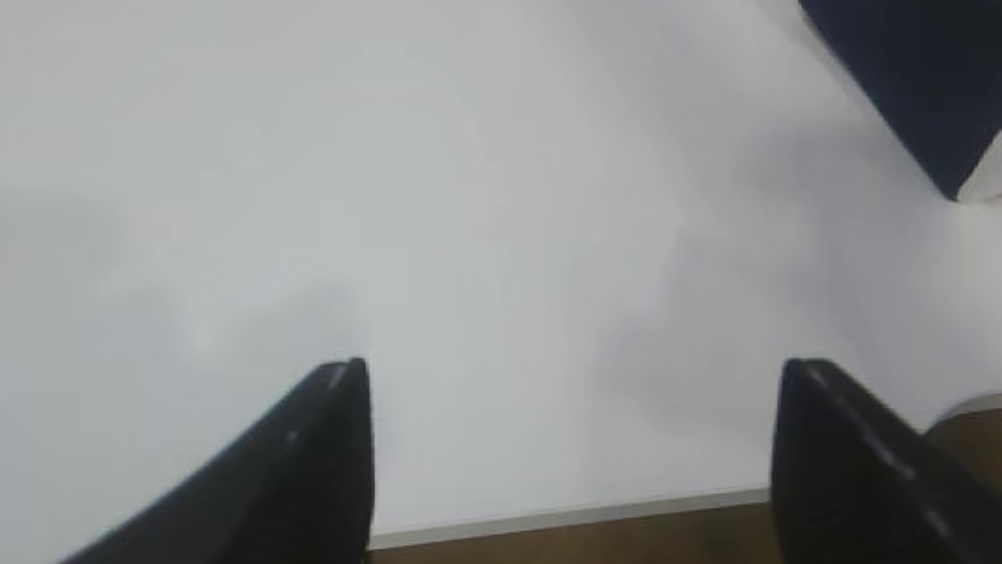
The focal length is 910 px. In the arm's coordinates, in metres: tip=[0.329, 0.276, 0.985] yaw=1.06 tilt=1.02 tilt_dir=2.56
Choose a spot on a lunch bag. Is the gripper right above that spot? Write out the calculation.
Lunch bag: at (967, 12)
Where the gripper would land: below the image
Gap right in the image ~ 0.173 m
Gap up in the image ~ 0.230 m
Image right, in the arm's axes = (cos(yaw), sin(yaw)) = (cos(1.06), sin(1.06)) = (0.489, 0.872)
Image up, in the arm's axes = (-sin(yaw), cos(yaw)) = (-0.872, 0.489)
Move = gap right * image right + gap up * image up = 0.173 * (0.489, 0.872) + 0.230 * (-0.872, 0.489) = (-0.116, 0.263) m
Goal = tip + move = (0.329, 0.276) + (-0.116, 0.263) = (0.213, 0.539) m
Distance to move = sqrt((-0.116)**2 + 0.263**2) = 0.287 m
Lined up (within 0.02 m)? 0.287 >= 0.02, so no
